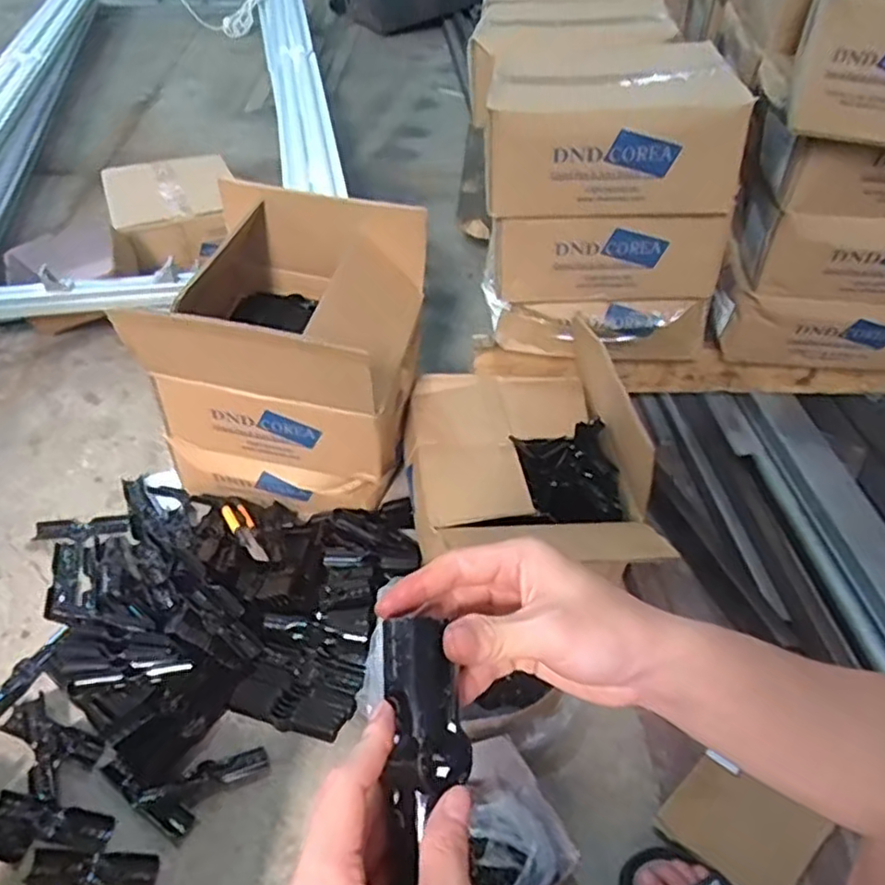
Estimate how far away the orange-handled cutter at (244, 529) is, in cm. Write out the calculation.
Edge pixels: (229, 502), (261, 562)
Actual size across the view: about 9.3 cm
Apparent size = sqrt((261 - 229)^2 + (562 - 502)^2) = 68 px
Focal length: about 690 px
Depth = focal length * actual size / apparent size = 690 * 9.3 / 68 = 94.4 cm
